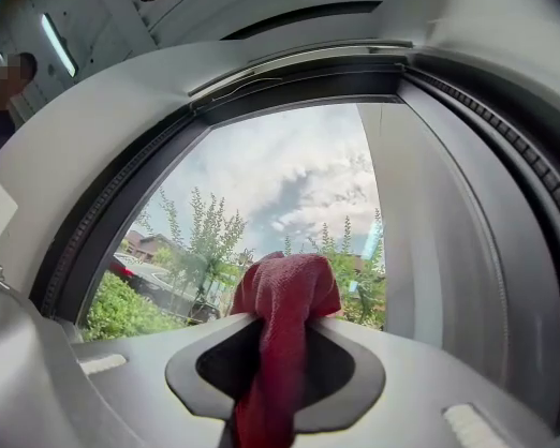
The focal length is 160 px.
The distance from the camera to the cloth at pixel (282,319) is 7.5 cm.
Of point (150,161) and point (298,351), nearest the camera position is point (298,351).
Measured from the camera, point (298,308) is 7.7 cm away.
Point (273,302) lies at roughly 8.2 cm from the camera.
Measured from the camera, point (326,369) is 5.9 cm away.
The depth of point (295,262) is 9.3 cm.
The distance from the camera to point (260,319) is 8.4 cm.
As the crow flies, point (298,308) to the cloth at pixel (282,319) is 1.0 cm.
